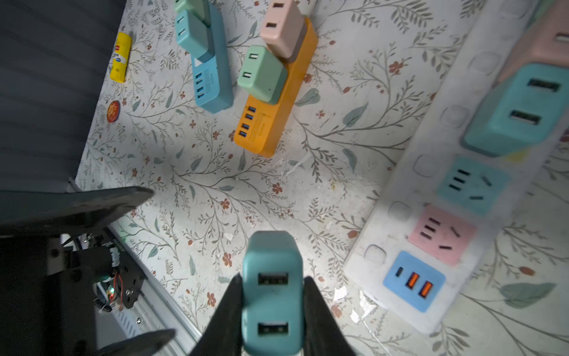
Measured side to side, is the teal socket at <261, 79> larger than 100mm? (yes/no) no
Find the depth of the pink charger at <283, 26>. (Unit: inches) roughly 7.5in
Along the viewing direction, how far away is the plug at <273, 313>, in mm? roughly 80mm
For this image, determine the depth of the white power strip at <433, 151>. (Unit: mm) roughly 165mm
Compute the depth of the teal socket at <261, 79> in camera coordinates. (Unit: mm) roughly 202mm
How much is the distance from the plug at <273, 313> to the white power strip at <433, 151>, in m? roughly 0.172m
